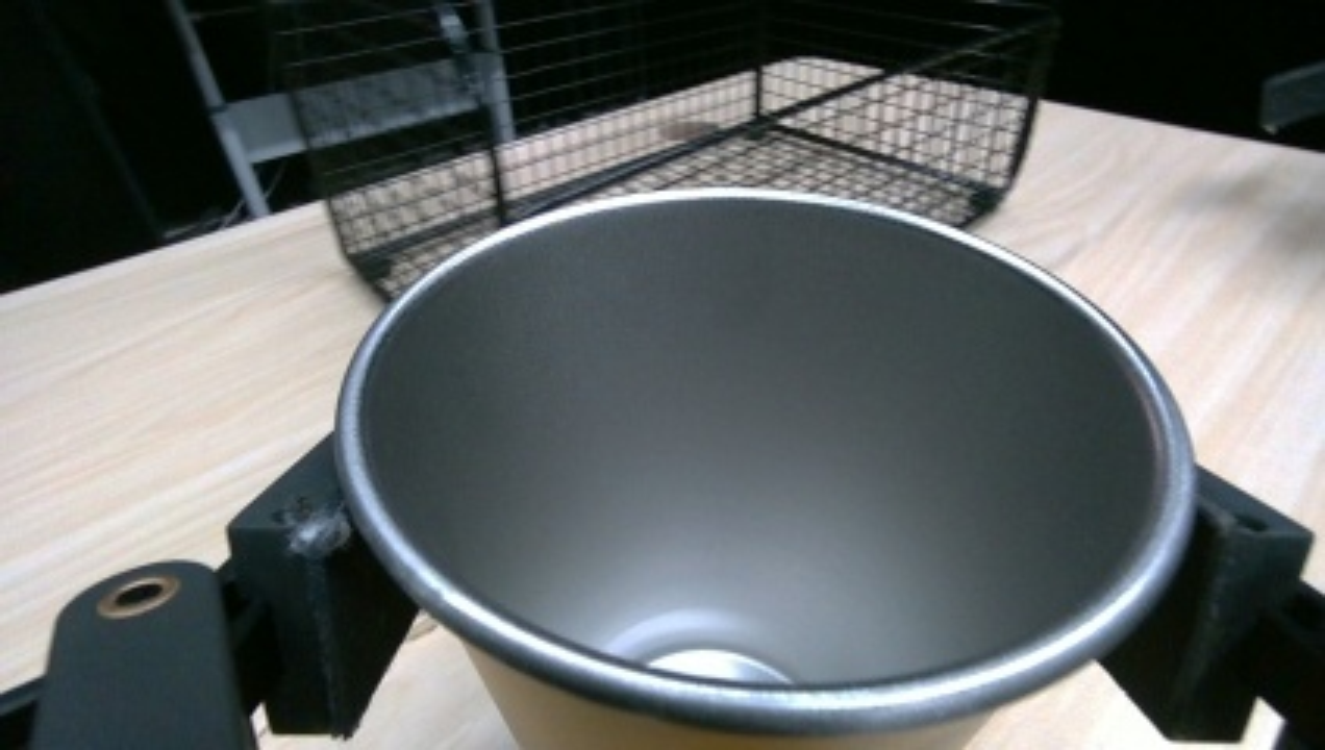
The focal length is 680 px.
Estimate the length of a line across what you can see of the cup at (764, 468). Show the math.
Real span ≈ 7.9 cm
Opposite edges: (342, 468), (1195, 468)
Apparent span = 1195 − 342 = 853 px
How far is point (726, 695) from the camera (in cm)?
4.4
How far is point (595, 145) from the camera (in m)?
0.51
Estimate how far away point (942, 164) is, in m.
0.46
